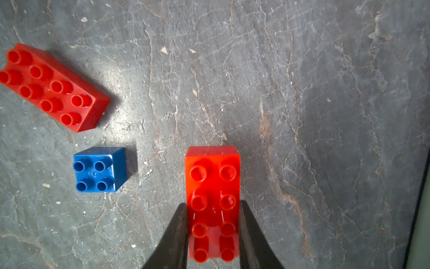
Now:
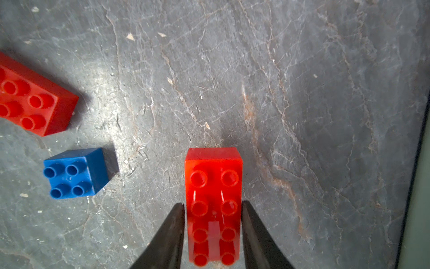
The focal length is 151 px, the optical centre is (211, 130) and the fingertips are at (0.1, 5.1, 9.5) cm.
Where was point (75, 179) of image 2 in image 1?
[100, 174]
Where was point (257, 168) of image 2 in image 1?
[268, 181]
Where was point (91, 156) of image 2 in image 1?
[116, 154]
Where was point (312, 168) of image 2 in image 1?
[320, 187]
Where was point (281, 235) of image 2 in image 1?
[285, 250]
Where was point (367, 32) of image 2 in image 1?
[379, 65]
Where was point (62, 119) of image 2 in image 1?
[94, 117]
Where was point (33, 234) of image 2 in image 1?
[48, 224]
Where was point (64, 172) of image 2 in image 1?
[91, 167]
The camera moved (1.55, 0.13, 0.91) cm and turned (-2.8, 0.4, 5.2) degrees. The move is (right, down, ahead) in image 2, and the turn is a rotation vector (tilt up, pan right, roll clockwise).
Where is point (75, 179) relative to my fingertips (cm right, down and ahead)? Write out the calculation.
Match in image 1: (100, 174)
Lens distortion: small
Corrected for the turn = (100, 174) rotated by (2.8, -0.4, -5.2) degrees = (104, 176)
Parallax in x = 104 - 75 = 29 px
Pixels from centre = 104 - 211 = -107 px
Depth = (focal length × move right - pixels from centre × move ahead) / parallax = (151 × 1.55 - (-107) × 0.91) / 29 = (234.05 - (-97.37)) / 29 = 331.42 / 29 = 11.4 cm
Right of the camera ≈ -10.3 cm
Down from the camera ≈ 3.5 cm
Offset = (right, down, depth) - fingertips = (-10.3, 3.5, 11.4) - (0.1, 5.1, 9.5) = (-10.4, -1.6, 1.9) cm
Between the fingers? no
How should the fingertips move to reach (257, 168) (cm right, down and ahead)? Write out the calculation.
Match in image 1: (268, 181)
Lens distortion: small
Corrected for the turn = (268, 181) rotated by (2.8, -0.4, -5.2) degrees = (270, 168)
Parallax in x = 270 - 257 = 13 px
Pixels from centre = 270 - 211 = 59 px
Depth = (focal length × move right - pixels from centre × move ahead) / parallax = (151 × 1.55 - 59 × 0.91) / 13 = (234.05 - 53.69) / 13 = 180.36 / 13 = 13.9 cm
Right of the camera ≈ 4.2 cm
Down from the camera ≈ 3.2 cm
Offset = (right, down, depth) - fingertips = (4.2, 3.2, 13.9) - (0.1, 5.1, 9.5) = (4.1, -1.9, 4.4) cm
Between the fingers? no
